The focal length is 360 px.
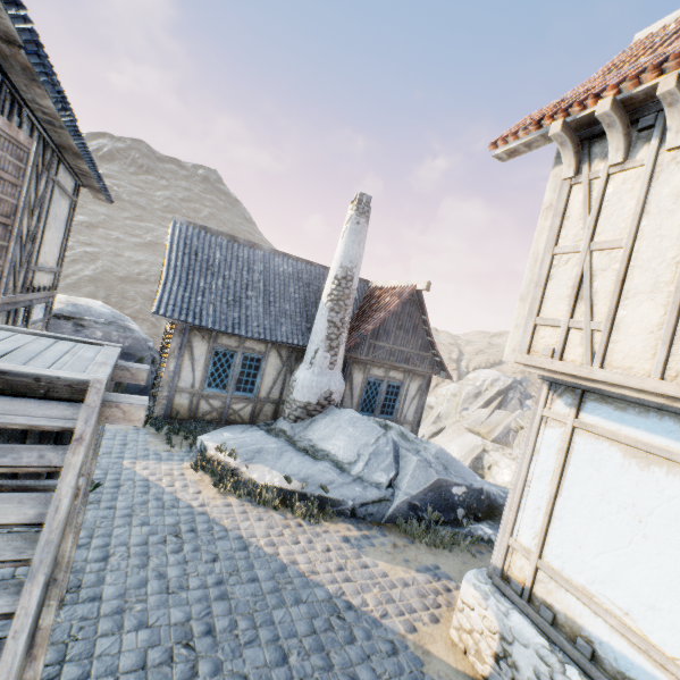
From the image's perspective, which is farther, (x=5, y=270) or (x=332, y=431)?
(x=332, y=431)

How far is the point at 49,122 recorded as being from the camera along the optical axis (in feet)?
16.9

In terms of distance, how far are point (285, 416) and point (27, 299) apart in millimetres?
6834

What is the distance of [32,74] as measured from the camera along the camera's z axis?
3872 millimetres

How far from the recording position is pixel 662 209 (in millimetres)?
3615

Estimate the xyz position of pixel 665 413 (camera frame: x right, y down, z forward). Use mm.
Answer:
(3312, 749, 3752)

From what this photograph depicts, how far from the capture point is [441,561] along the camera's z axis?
23.3 feet

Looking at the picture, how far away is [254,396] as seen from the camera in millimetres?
11542

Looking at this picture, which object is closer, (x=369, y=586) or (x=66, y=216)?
(x=369, y=586)

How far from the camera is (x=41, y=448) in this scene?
7.61ft

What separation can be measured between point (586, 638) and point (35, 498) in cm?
532

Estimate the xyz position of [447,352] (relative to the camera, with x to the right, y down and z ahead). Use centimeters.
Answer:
(1834, 210, 6236)

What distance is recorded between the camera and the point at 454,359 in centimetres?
5995

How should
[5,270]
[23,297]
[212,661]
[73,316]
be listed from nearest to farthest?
1. [212,661]
2. [5,270]
3. [23,297]
4. [73,316]

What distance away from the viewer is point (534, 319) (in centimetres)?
462

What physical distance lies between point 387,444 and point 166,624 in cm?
602

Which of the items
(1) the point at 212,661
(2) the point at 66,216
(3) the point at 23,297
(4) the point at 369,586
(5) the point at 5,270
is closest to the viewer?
(1) the point at 212,661

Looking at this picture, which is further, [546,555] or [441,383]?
[441,383]

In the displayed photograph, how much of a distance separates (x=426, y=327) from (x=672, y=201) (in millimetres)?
9573

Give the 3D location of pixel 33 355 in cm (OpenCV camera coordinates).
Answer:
(-265, 14, 311)

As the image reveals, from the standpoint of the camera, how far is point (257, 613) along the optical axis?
481 centimetres

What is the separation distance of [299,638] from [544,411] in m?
4.28

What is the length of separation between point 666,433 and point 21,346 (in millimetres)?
6292
